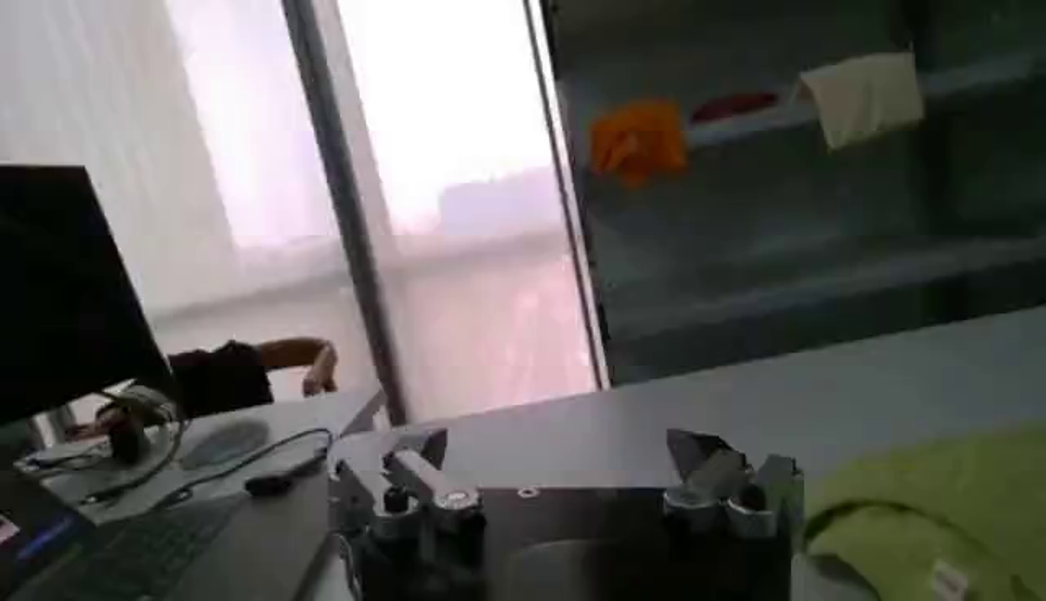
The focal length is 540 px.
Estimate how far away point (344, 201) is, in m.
1.718
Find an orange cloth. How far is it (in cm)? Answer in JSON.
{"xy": [638, 134], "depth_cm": 105.3}
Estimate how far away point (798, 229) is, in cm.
145.4
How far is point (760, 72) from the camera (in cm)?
140.4
